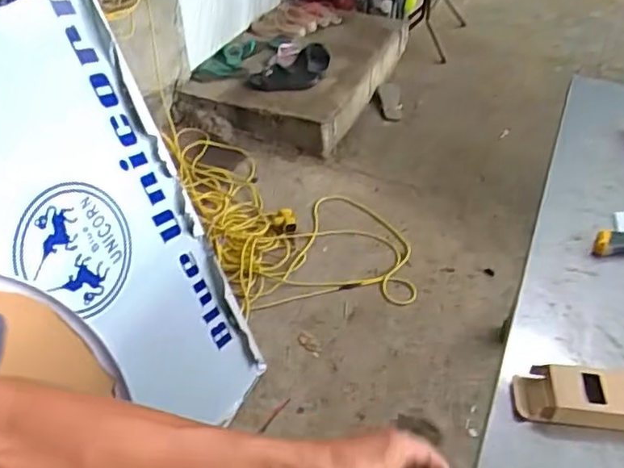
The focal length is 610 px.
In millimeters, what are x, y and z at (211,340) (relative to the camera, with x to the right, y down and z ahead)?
(-241, 257, 1461)

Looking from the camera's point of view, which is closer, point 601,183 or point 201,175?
point 601,183

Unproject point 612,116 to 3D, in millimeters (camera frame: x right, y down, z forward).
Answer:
(591, -231, 1187)

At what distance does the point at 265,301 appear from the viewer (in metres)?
1.84

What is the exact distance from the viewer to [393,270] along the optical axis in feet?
6.39

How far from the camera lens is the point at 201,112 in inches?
94.37

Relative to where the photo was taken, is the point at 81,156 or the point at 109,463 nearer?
the point at 109,463

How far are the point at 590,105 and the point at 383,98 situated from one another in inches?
61.35

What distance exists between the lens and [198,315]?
142.0 centimetres

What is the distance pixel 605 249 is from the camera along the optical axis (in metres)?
0.87

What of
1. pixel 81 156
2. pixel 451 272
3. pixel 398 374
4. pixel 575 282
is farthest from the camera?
pixel 451 272

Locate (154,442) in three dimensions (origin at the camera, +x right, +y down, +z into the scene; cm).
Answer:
(-10.6, 14.1, 41.0)

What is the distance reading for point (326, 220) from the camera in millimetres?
2185

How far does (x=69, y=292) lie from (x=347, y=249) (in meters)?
1.09

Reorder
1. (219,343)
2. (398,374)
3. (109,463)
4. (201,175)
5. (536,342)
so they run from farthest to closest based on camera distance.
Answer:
(201,175), (398,374), (219,343), (536,342), (109,463)

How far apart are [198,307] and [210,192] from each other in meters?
0.85

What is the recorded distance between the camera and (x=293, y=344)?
1721mm

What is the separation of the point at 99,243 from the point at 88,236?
2.7cm

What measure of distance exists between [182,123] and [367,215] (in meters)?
0.83

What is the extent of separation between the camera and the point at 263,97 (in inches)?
96.81

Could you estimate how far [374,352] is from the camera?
5.727 ft

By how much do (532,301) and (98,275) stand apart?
771 mm

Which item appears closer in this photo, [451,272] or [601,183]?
[601,183]
